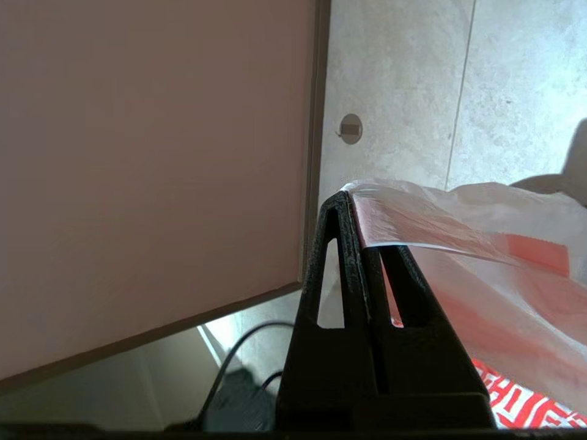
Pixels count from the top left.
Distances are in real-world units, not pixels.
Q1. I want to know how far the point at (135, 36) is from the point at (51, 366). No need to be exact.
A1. 21 in.

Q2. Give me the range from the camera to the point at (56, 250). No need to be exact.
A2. 24 in.

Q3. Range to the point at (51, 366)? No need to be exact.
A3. 25 in.

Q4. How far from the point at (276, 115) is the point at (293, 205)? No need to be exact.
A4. 8 in.

